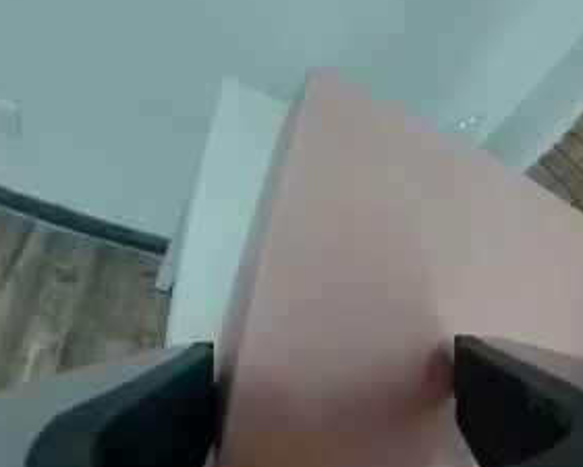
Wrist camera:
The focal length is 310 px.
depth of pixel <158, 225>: 100.6 cm
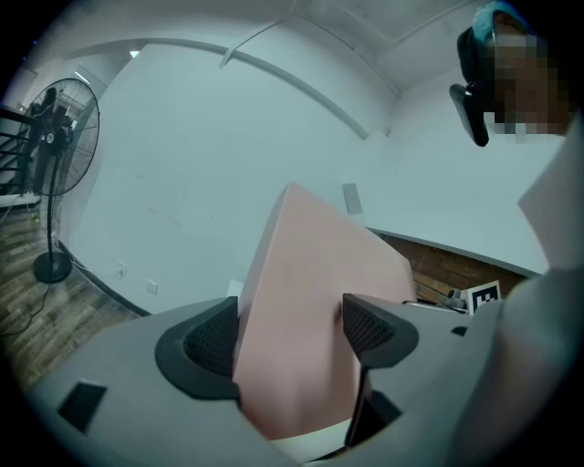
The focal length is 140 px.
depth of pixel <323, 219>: 12.4 cm
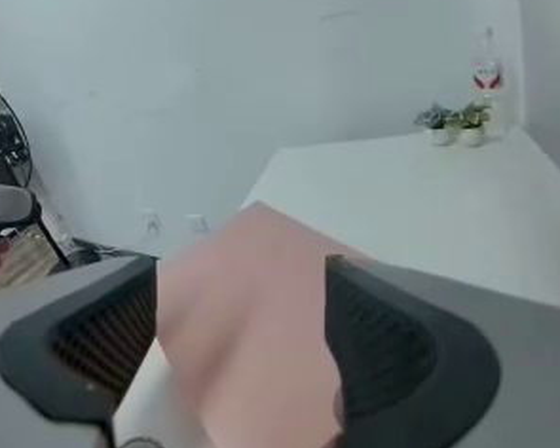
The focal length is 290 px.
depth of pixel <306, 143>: 85.5 cm
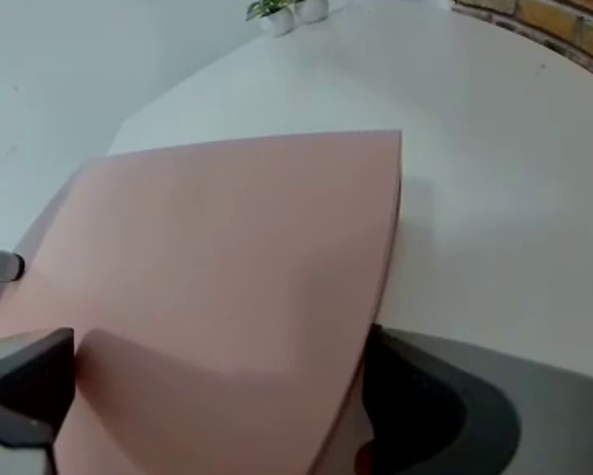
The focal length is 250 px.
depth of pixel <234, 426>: 7.5 cm
